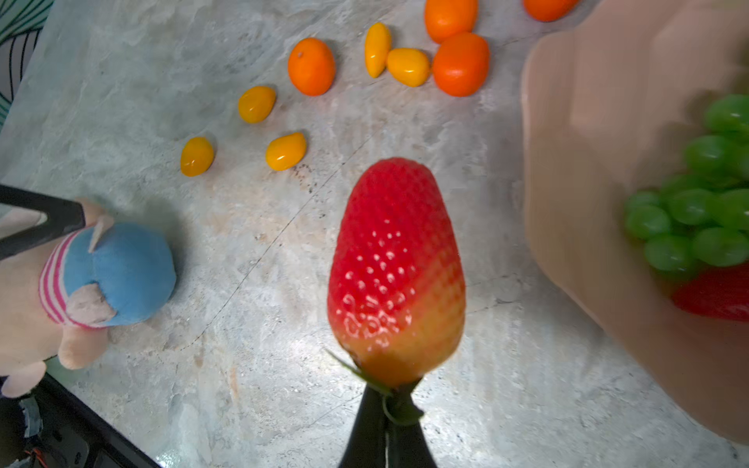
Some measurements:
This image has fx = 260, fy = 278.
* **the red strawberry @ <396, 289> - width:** 0.037 meters.
